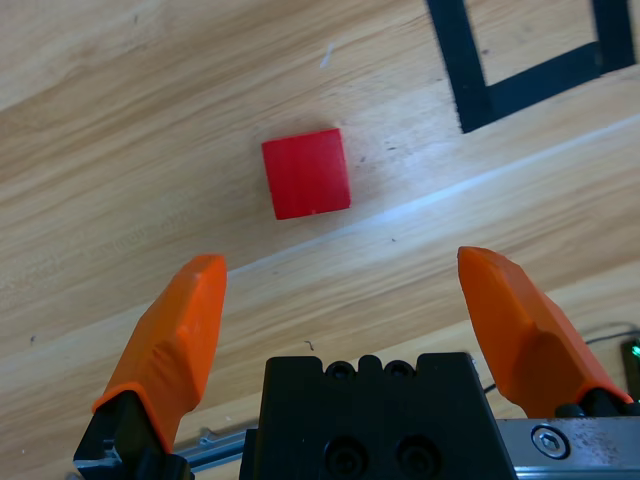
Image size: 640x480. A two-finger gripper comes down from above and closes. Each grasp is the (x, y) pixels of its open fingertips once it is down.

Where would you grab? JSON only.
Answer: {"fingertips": [[255, 177], [362, 161]]}

